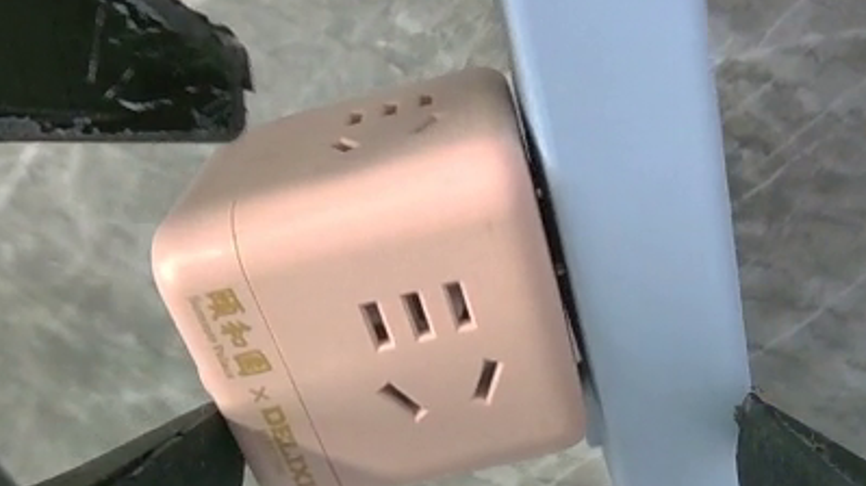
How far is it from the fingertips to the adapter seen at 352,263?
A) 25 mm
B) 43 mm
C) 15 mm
B

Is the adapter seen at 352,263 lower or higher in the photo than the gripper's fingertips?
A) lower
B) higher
B

